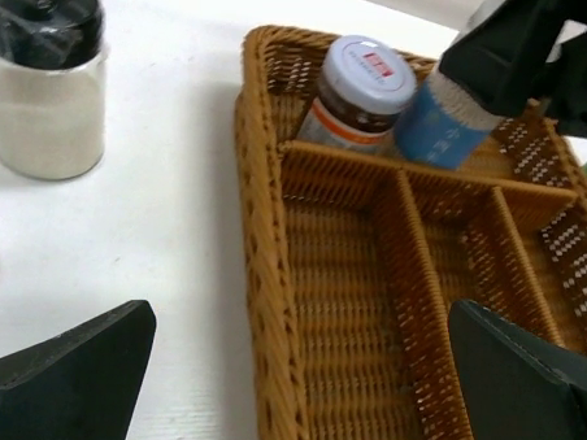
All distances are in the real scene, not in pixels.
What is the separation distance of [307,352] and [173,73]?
0.815 ft

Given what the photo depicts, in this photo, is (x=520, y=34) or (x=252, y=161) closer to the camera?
(x=520, y=34)

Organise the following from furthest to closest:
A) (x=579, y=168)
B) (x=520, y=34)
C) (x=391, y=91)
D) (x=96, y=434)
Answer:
(x=579, y=168)
(x=391, y=91)
(x=520, y=34)
(x=96, y=434)

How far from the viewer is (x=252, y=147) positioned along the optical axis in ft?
1.03

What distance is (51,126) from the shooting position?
0.29 metres

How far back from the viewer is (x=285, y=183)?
0.35 m

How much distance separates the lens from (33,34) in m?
0.24

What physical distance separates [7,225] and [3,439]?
0.25 m

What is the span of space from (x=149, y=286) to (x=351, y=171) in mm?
150

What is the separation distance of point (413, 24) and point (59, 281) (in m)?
0.49

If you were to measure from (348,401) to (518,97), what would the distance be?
194mm

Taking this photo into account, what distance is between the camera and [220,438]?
0.869ft

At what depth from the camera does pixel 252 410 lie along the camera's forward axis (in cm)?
27.9

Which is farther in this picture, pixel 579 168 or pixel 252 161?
pixel 579 168

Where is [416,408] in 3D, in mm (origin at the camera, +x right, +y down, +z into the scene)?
(75, 116, 300)

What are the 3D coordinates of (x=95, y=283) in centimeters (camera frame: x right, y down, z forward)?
(-11.3, 3.7, 29.3)

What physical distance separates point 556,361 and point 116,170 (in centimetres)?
30.8

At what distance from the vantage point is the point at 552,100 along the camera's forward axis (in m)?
0.25

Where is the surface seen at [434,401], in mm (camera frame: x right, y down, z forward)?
(82, 106, 284)

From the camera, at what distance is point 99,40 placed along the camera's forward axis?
0.887 ft

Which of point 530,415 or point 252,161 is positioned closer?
point 530,415

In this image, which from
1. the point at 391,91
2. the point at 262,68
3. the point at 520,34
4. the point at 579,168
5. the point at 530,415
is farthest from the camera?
the point at 579,168

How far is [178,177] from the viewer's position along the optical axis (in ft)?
1.17
